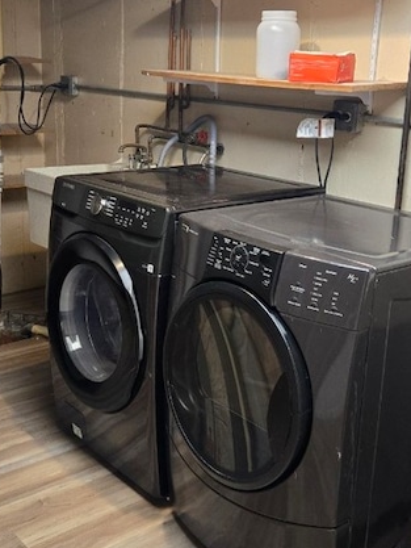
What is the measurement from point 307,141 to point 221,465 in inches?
53.0

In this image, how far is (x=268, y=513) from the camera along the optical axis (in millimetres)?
1909

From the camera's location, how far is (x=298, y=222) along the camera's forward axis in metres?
2.12

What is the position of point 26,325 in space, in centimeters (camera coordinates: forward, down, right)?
(391, 27, -96)

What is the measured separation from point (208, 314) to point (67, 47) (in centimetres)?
264

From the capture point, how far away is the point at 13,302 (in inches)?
169

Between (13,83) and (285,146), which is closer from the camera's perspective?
(285,146)

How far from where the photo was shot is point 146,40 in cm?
352

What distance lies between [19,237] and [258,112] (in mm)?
2055

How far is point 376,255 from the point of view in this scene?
68.3 inches

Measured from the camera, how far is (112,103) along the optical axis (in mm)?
3837

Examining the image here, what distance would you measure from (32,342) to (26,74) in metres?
1.62

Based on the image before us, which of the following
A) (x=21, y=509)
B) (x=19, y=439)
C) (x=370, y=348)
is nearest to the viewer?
(x=370, y=348)

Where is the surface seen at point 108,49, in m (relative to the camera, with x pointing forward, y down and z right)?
(3.79, -1.19, -0.51)

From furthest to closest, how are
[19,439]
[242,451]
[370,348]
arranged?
[19,439]
[242,451]
[370,348]

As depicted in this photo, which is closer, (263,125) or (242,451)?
(242,451)

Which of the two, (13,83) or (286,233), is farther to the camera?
(13,83)

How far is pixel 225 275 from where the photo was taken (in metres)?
1.92

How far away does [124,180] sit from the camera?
259 cm

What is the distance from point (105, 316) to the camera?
2608mm

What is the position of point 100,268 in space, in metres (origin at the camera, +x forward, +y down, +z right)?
(2.38, -0.02, -0.35)

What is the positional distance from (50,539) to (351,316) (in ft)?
4.07

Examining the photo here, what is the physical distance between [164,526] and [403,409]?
928 millimetres
